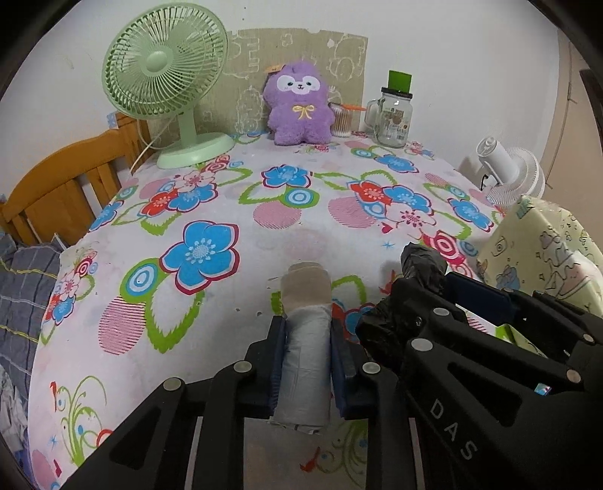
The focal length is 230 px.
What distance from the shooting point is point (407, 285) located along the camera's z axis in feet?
0.361

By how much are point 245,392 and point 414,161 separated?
0.495m

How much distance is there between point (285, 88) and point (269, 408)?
0.511 meters

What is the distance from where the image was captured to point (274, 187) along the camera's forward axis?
11.73 inches

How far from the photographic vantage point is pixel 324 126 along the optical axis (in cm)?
41.3

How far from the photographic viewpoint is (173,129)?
0.449 metres

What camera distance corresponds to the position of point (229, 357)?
143mm

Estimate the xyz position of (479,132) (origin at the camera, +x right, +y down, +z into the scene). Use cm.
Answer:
(64.5, -47.9, 56.4)

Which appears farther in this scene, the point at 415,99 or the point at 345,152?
the point at 415,99

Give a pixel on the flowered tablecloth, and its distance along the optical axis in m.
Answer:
(211,211), 0.259 m

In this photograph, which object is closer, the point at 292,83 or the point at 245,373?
the point at 245,373

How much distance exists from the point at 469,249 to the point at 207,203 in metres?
0.329

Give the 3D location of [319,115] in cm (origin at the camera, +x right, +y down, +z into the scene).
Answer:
(3.1, -29.7, 39.8)

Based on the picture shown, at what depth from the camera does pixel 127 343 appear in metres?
0.139

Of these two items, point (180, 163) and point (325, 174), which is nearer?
point (325, 174)

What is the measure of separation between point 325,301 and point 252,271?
3.82 inches

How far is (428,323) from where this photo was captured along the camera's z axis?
0.254ft

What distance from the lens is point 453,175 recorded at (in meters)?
0.389
